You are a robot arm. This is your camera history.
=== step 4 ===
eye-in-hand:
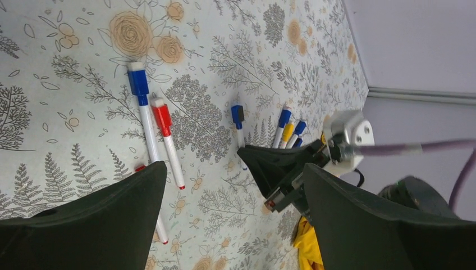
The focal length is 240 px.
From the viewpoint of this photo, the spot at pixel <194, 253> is 34 centimeters away.
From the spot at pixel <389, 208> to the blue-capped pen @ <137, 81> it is 22 centimeters.
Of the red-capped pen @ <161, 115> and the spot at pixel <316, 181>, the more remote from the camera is the red-capped pen @ <161, 115>.
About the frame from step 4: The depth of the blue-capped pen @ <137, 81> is 22 centimeters.
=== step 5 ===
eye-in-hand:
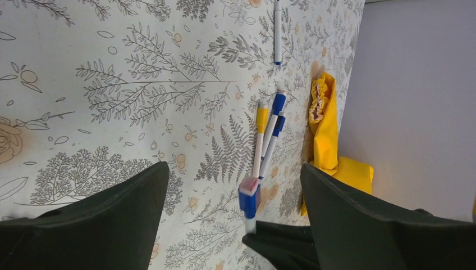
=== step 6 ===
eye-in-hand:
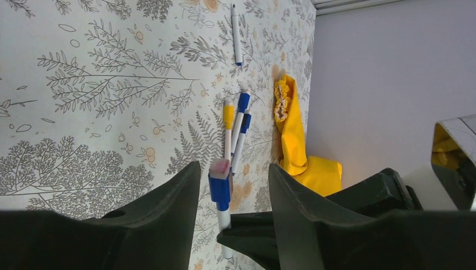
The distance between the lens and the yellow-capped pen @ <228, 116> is 36 centimeters.
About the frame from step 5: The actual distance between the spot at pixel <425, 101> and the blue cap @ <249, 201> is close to 64 centimeters.
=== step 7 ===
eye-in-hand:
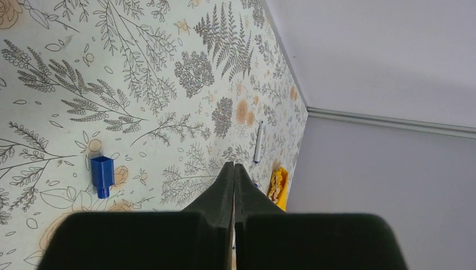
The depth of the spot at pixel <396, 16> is 41 centimeters.
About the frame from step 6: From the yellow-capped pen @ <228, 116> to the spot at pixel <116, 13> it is 19 centimeters.
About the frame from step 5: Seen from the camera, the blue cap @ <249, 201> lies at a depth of 16 centimeters.
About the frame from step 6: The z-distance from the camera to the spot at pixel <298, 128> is 55 centimeters.
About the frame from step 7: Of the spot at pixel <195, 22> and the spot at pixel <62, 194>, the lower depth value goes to the spot at pixel <62, 194>.
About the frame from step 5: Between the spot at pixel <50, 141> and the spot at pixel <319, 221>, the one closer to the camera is the spot at pixel <319, 221>.
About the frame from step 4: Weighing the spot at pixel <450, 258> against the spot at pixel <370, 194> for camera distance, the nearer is the spot at pixel <450, 258>.
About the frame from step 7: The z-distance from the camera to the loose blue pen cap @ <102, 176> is 19 centimeters.
